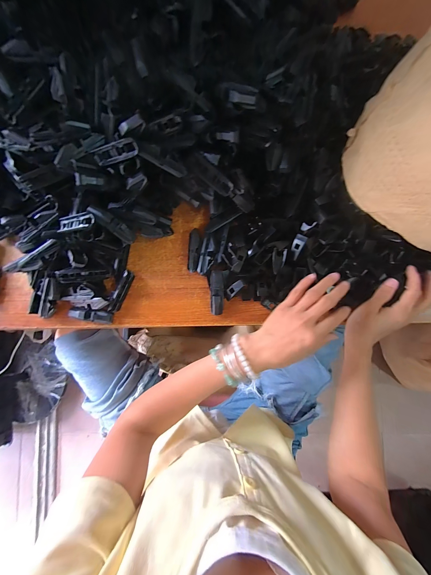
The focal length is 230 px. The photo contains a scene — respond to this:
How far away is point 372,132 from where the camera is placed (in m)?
0.28

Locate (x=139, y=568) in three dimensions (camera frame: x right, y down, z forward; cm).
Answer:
(-5.2, 19.3, 15.7)

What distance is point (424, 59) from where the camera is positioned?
0.23 metres

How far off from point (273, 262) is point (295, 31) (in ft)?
0.94

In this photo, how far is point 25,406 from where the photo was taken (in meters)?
0.91

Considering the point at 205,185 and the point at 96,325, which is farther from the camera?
the point at 96,325

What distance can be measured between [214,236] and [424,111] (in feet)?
0.90

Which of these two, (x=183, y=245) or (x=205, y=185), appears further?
(x=183, y=245)

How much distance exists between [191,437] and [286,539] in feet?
0.73

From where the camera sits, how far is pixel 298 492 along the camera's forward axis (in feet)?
0.77

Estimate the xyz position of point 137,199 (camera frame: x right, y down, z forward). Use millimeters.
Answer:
(-121, -135, 351)

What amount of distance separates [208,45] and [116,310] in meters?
0.38

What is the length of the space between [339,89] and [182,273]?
38.3cm

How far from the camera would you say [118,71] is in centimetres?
28.1

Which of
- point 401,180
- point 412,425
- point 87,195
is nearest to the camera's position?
point 401,180

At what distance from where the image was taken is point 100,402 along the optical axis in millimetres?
457

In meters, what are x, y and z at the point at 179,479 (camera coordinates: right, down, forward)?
(-0.034, 0.184, 0.218)

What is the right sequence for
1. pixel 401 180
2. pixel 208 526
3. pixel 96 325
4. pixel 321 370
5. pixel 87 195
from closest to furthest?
pixel 208 526 → pixel 401 180 → pixel 87 195 → pixel 96 325 → pixel 321 370

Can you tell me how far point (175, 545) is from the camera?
0.552 ft

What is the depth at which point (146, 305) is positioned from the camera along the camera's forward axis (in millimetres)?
395

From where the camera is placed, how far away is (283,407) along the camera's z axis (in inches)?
18.06

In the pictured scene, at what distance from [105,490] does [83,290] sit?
26.2cm
